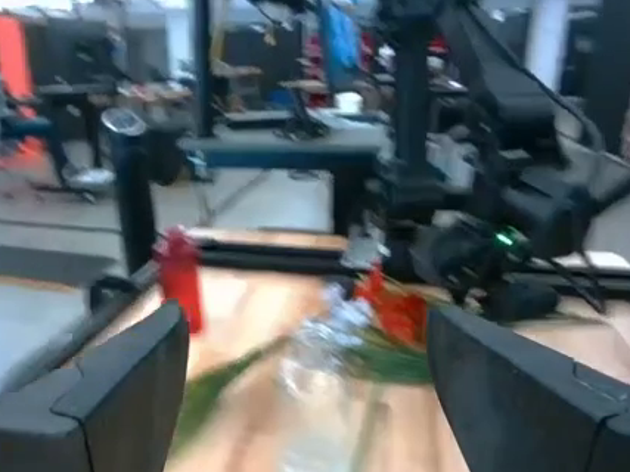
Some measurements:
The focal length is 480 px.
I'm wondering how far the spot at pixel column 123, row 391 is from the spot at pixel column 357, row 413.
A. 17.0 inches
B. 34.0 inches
A
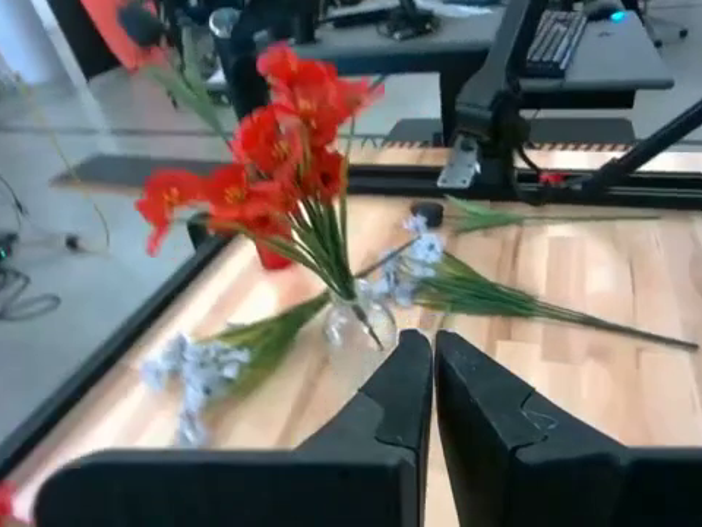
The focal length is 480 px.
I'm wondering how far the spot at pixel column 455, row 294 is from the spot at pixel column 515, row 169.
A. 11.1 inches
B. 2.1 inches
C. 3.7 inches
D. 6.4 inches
A
